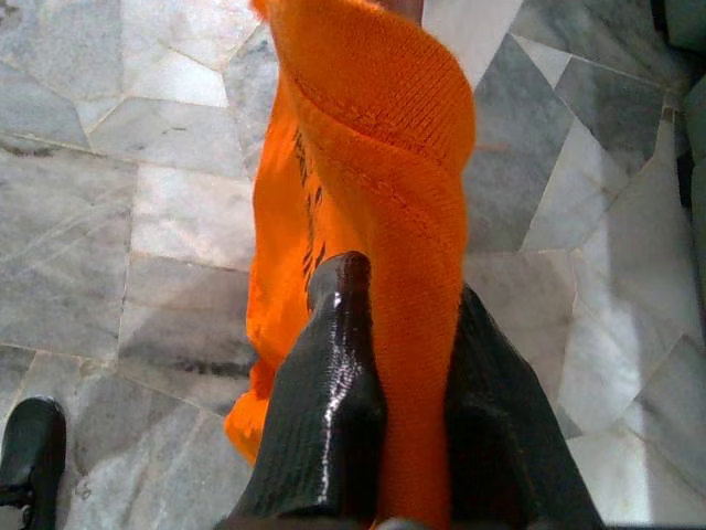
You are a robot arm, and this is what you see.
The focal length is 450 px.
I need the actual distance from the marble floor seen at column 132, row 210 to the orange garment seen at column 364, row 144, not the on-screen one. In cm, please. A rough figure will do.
73 cm
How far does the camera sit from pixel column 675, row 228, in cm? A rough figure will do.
89 cm
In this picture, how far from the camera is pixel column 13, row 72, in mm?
737 mm
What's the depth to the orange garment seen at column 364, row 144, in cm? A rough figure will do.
6 cm
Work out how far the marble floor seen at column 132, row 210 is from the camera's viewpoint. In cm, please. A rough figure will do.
70 cm
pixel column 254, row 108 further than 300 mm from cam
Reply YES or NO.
YES
